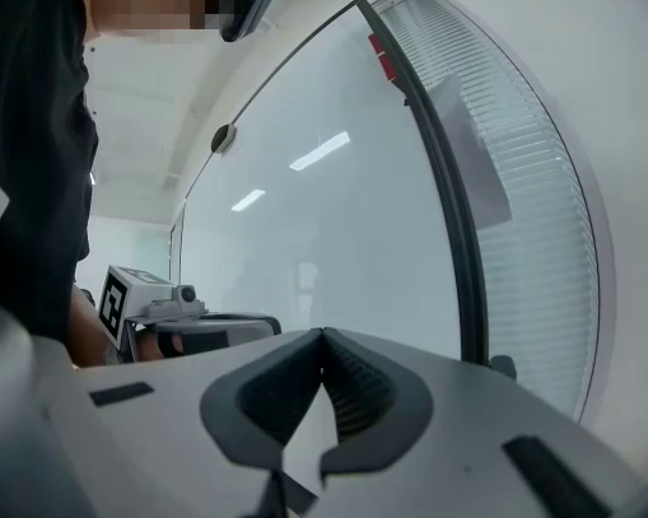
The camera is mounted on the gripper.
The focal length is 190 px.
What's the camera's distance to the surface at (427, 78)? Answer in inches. 5.3 in
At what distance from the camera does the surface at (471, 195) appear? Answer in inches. 4.9 in
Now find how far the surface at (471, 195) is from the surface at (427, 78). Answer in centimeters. 13.9 cm
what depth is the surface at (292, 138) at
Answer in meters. 0.279 m
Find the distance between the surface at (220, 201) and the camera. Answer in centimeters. 49.4 cm
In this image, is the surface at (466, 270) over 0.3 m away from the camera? nope
